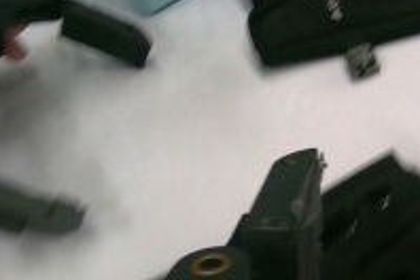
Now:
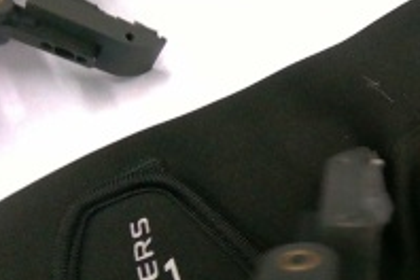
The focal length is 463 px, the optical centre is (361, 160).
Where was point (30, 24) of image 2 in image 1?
out of view
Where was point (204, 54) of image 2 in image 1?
[126, 209]
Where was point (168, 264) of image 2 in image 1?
out of view
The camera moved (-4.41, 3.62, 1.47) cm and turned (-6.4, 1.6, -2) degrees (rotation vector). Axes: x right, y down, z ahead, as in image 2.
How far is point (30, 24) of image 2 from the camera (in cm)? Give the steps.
Same point in image 1: out of view, so can't triangulate
Depth ≈ 14.2 cm
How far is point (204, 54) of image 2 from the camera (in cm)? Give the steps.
Same point in image 1: (126, 209)
Lens distortion: small
Corrected for the turn = (126, 209) rotated by (6.4, -1.6, 2) degrees = (110, 149)
Disparity in y = 149 - 54 = 95 px
Pixels from centre = 149 - 160 = -11 px
Depth = (focal length · move down - pixels from centre · move ahead) / disparity = (463 · 3.62 - (-11) · 1.47) / 95 = (1676.06 - (-16.17)) / 95 = 1692.23 / 95 = 17.8 cm
